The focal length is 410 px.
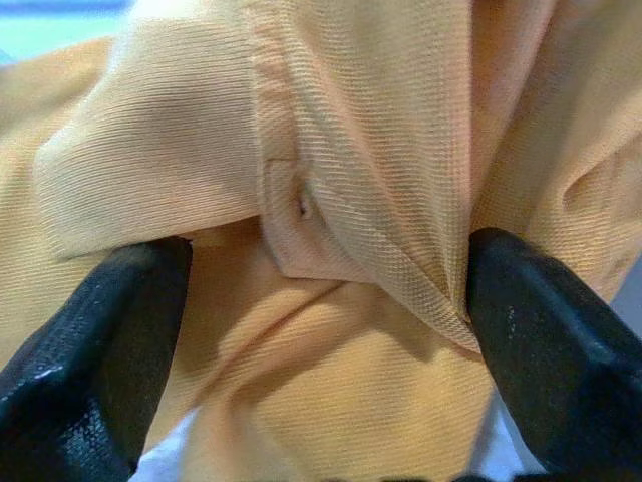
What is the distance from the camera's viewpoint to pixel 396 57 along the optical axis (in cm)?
7.3

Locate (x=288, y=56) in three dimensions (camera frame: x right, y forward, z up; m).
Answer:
(-0.006, 0.079, 0.035)

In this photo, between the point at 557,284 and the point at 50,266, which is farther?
the point at 50,266

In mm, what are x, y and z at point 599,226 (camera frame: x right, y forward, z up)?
(57, 84, 3)

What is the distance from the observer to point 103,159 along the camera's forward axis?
0.081m

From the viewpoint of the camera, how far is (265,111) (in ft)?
0.263

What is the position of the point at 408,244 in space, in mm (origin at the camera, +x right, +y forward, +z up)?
(18, 85, -1)

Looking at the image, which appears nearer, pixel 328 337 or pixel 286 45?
pixel 286 45

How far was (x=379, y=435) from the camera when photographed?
0.293ft

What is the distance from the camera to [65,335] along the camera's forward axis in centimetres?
6.0

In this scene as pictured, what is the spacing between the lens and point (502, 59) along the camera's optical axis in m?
0.079

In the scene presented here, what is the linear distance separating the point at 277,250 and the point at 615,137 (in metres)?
0.073

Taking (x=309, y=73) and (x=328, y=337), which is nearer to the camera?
(x=309, y=73)

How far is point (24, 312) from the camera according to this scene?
100 millimetres

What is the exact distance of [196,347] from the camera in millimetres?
93

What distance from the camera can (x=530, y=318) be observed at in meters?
0.070

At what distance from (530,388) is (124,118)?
0.091 metres

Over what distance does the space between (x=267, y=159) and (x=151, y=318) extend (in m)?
0.037

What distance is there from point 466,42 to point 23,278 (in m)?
0.112

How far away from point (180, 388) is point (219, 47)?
0.072 m

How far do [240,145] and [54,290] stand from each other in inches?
2.35
